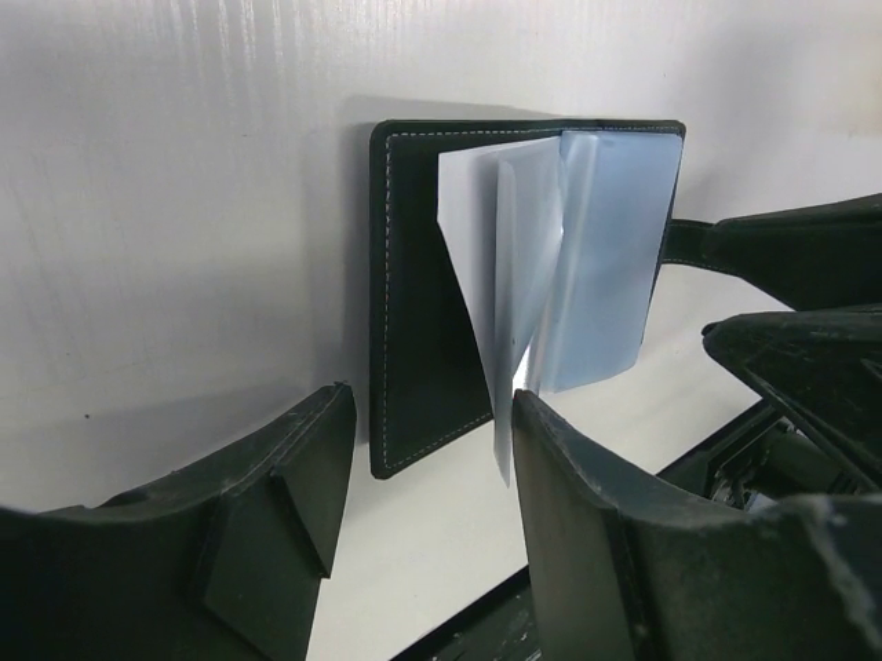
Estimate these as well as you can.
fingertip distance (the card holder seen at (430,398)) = 18 millimetres
